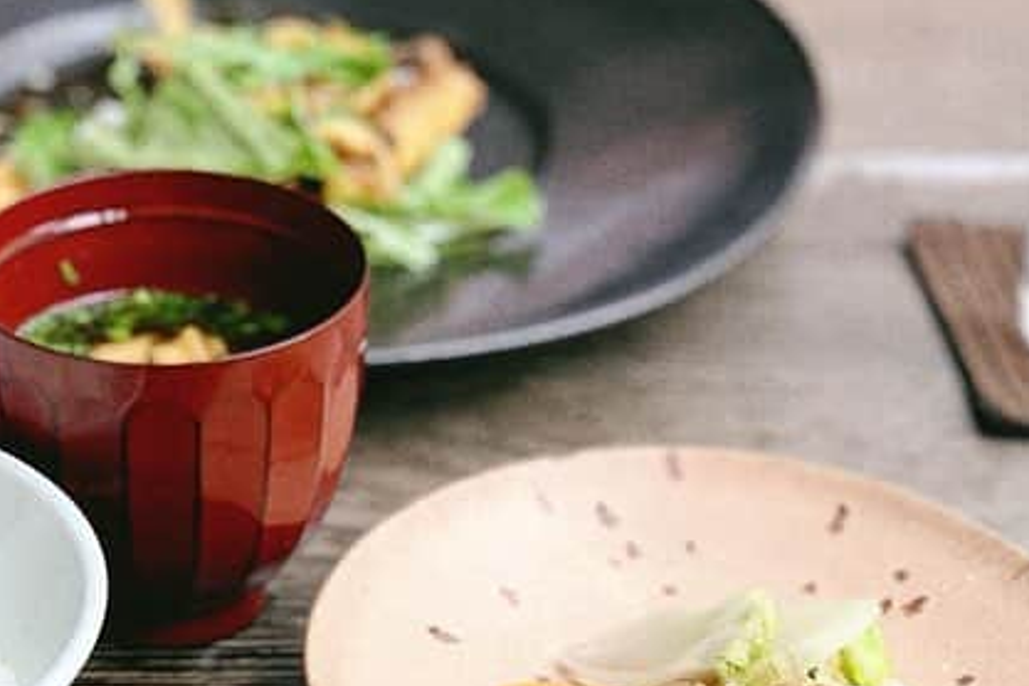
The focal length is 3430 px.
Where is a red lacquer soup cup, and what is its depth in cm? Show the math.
Position in the image: (176, 428)
Edge pixels: (112, 176), (240, 625)
Size in the image = √((240 − 112)² + (625 − 176)²) = 467 px
Actual size ≈ 8.7 cm
Depth = focal length × actual size / size in the image = 3430 × 8.7 / 467 = 63.9 cm
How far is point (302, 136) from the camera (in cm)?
79.9
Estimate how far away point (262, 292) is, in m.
0.68
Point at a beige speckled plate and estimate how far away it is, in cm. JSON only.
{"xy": [714, 546], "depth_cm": 66.9}
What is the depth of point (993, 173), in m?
0.85
